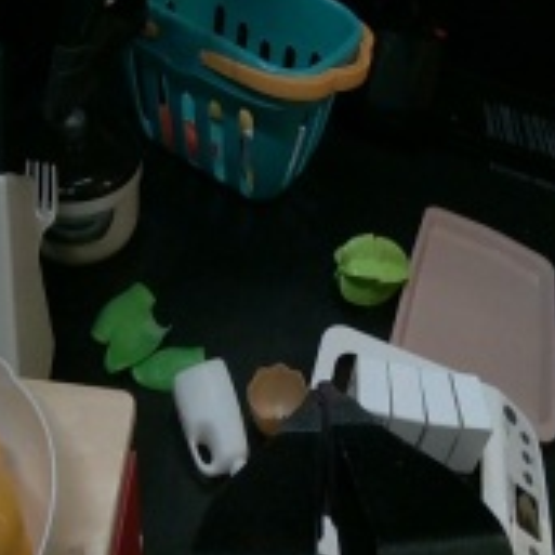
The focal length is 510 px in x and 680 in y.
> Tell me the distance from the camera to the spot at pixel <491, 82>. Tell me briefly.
About 78 centimeters.
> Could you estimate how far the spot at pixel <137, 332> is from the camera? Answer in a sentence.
Its depth is about 39 centimeters.
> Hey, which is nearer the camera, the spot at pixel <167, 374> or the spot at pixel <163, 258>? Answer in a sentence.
It's the spot at pixel <167, 374>.
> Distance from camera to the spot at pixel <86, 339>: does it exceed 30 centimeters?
Yes.
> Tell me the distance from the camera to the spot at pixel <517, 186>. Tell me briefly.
About 62 centimeters from the camera.
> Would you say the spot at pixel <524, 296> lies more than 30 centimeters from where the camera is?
Yes.
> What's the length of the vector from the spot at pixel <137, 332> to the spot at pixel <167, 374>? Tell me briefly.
Estimated: 4 centimeters.
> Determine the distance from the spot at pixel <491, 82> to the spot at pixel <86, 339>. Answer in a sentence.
My estimate is 66 centimeters.
